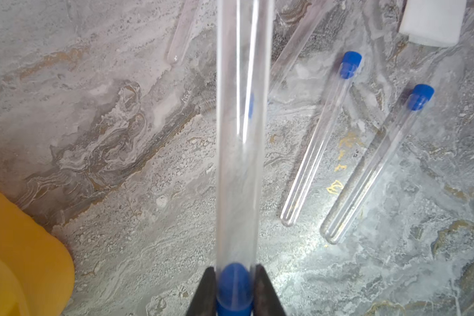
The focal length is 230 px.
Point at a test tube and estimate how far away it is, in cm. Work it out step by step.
Location: (343, 211)
Edges: (326, 239), (424, 84)
Span in pixels = sqrt((424 - 326)**2 + (239 - 84)**2) = 183 px
Physical span ~ 16.1 cm
Distance = focal length * physical span / span in pixels = 230 * 16.1 / 183 = 20.2 cm
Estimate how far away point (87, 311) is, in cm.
21.3
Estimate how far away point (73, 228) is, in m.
0.214
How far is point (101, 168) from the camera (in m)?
0.215
